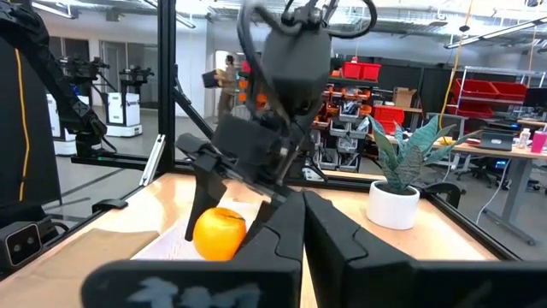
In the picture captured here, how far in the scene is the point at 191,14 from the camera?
185.26 inches

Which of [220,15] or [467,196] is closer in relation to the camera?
[467,196]

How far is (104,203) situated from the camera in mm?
538

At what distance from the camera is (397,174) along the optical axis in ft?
1.835

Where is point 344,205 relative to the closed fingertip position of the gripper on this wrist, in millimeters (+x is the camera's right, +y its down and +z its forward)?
(152, 101, 540)

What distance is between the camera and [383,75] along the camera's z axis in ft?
13.174

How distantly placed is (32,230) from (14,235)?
0.084 feet

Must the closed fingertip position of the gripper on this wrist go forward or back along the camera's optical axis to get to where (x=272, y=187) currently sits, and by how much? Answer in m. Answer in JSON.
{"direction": "forward", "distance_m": 0.175}

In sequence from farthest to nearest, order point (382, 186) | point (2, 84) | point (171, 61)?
point (2, 84) > point (171, 61) > point (382, 186)

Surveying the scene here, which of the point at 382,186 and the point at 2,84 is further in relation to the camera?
the point at 2,84

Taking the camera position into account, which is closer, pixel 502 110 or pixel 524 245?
pixel 524 245

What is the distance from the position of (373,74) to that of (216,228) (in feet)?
7.408

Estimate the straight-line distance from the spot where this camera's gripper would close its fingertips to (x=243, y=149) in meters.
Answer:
0.133

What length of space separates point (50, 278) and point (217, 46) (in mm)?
4986

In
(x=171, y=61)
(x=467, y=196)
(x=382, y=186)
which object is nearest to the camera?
(x=382, y=186)

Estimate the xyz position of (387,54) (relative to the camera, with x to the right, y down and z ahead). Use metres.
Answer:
(1.883, -1.681, 4.590)

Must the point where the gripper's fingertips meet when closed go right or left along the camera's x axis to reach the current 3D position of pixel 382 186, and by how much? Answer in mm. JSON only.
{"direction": "right", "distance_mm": 226}

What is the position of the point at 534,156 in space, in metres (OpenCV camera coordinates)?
(2.077, 0.015, 2.188)

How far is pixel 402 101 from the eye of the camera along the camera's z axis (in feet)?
11.618

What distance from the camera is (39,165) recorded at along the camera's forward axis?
2146 mm

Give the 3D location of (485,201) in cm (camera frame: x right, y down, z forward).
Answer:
(241.3, 53.0, 312.7)

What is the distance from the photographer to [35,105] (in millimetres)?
2070

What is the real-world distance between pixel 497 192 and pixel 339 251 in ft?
13.018

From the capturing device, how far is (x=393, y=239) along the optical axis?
51.1cm

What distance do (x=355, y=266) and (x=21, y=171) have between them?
2636 mm

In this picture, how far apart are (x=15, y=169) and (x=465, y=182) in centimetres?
474.1

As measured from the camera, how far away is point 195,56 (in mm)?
4808
